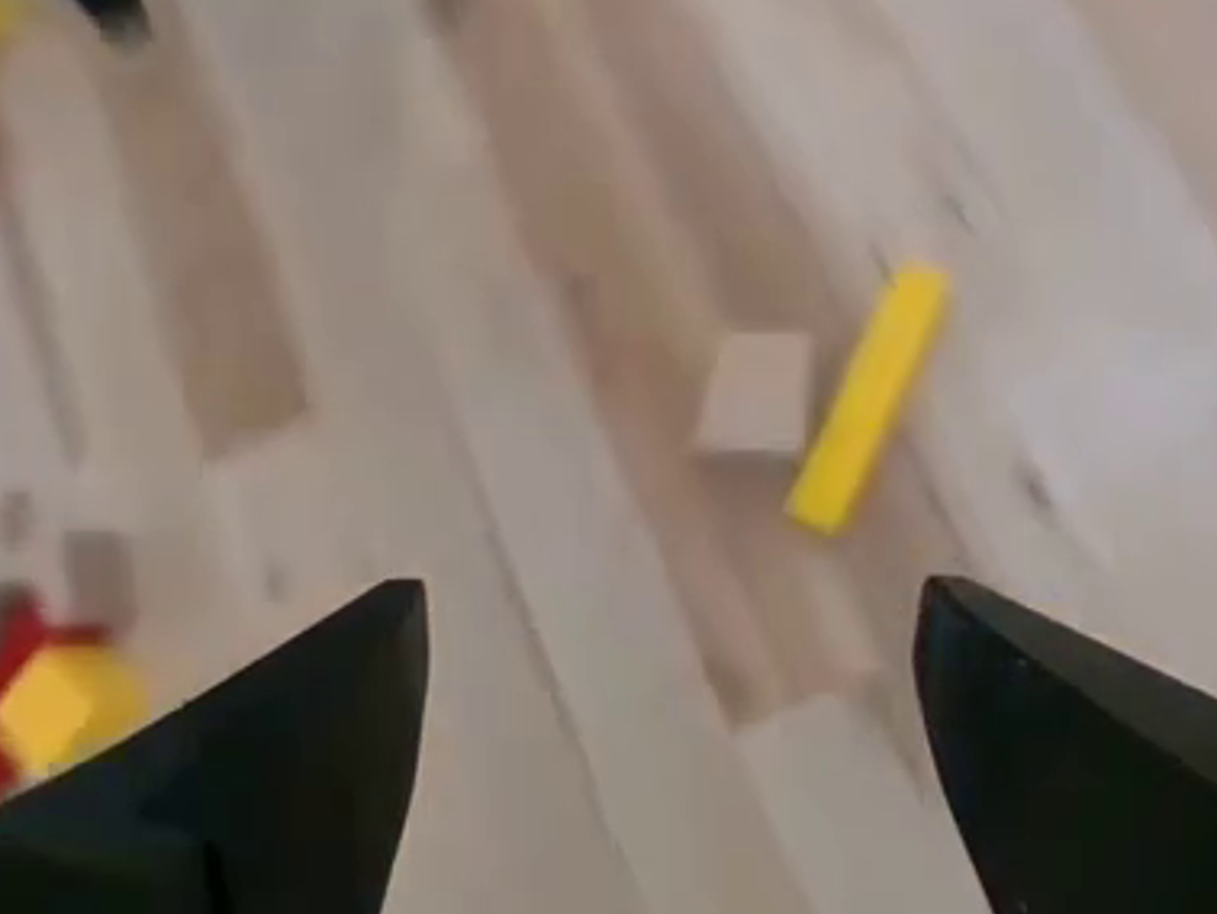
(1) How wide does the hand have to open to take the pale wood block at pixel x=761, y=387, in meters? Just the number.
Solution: 0.030
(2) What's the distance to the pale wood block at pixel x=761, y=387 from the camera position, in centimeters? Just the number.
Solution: 30.9
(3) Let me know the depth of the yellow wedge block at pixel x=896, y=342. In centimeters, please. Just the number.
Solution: 27.8
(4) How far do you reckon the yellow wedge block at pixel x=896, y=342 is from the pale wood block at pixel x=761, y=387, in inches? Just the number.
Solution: 1.8
